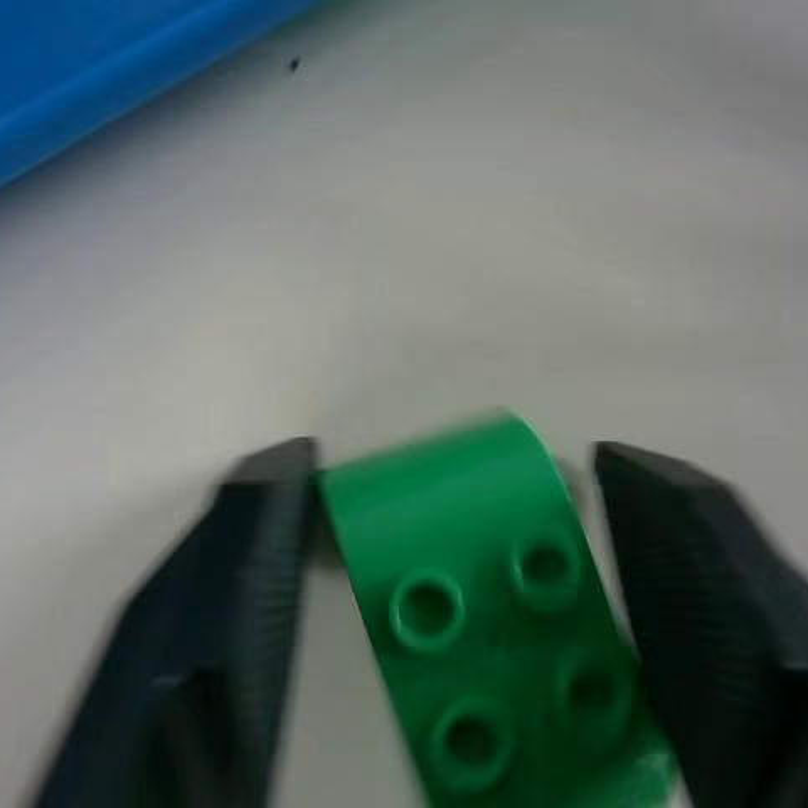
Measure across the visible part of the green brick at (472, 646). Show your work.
Real span: about 3.0 cm
Opposite edges: (383, 678), (608, 599)
Apparent span = sqrt((608 - 383)^2 + (678 - 599)^2) = 238 px
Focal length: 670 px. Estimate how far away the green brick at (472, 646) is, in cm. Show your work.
Distance from the camera = focal length * real span / apparent span = 670 * 3.0 / 238 = 8.4 cm
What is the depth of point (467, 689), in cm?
7.9
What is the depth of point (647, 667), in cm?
7.9
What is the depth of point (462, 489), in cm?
8.6
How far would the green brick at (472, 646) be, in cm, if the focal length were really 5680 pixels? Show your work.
Distance from the camera = focal length * real span / apparent span = 5680 * 3.0 / 238 = 71.6 cm
